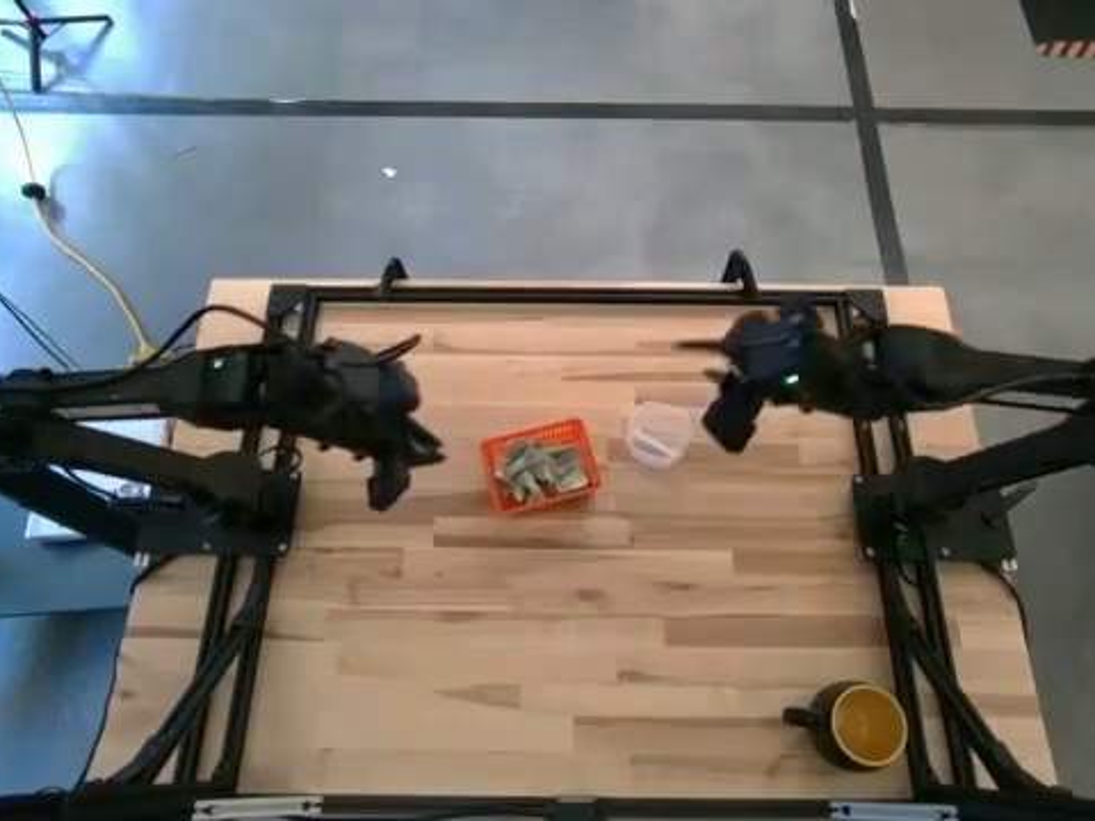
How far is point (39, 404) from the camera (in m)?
0.661
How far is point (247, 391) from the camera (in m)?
0.676
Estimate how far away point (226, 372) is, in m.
0.671
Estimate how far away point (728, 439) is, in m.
0.773
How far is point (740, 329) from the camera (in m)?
0.739
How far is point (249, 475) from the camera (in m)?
0.923
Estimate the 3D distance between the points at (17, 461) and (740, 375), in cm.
72.4
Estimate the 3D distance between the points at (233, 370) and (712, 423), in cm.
47.5
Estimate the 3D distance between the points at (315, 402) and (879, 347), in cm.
52.4
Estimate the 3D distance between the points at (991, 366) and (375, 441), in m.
0.602
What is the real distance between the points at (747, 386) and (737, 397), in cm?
1.6
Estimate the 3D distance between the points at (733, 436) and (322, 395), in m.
0.418
